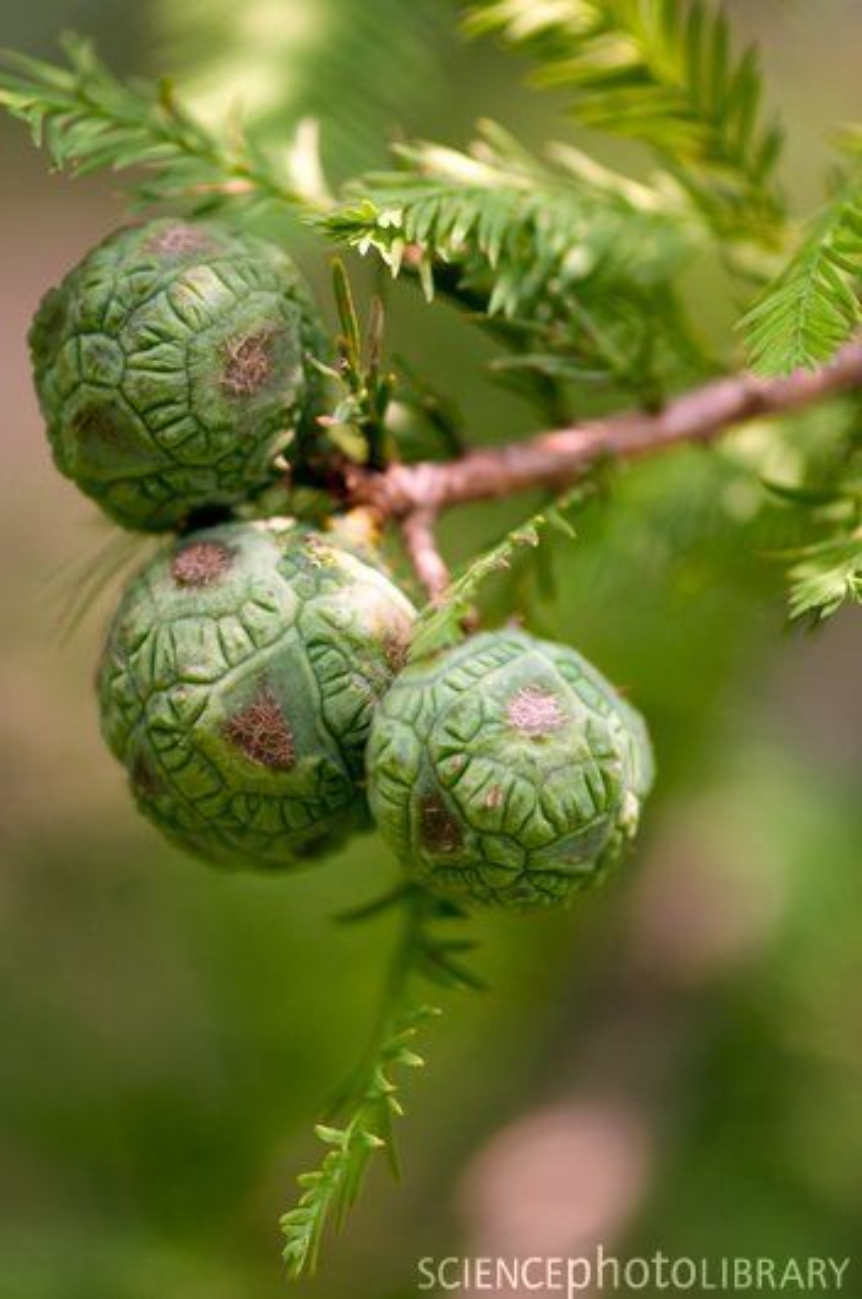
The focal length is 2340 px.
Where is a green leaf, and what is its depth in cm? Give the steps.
Pixel: (537, 256)
Edge pixels: (366, 177), (699, 349)
Span in pixels = sqrt((699 - 366)^2 + (349 - 177)^2) = 375 px
Actual span ≈ 3.2 cm
Depth = focal length * actual span / span in pixels = 2340 * 3.2 / 375 = 20.0 cm
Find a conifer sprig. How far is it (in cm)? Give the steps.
Pixel: (375, 1072)
Edge pixels: (297, 1273), (439, 900)
Span in pixels = sqrt((439 - 297)^2 + (1273 - 900)^2) = 399 px
Actual span ≈ 2.9 cm
Depth = focal length * actual span / span in pixels = 2340 * 2.9 / 399 = 17.0 cm
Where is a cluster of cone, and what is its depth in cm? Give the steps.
Pixel: (297, 606)
Edge pixels: (67, 278), (517, 905)
Span in pixels = sqrt((517 - 67)^2 + (905 - 278)^2) = 772 px
Actual span ≈ 5.7 cm
Depth = focal length * actual span / span in pixels = 2340 * 5.7 / 772 = 17.3 cm
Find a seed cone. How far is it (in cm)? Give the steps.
Pixel: (251, 689)
Edge pixels: (221, 863), (280, 523)
Span in pixels = sqrt((280 - 221)^2 + (863 - 523)^2) = 345 px
Actual span ≈ 2.6 cm
Depth = focal length * actual span / span in pixels = 2340 * 2.6 / 345 = 17.6 cm
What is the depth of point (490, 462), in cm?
20.2
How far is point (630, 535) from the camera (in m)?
0.233
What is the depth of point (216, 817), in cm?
17.7
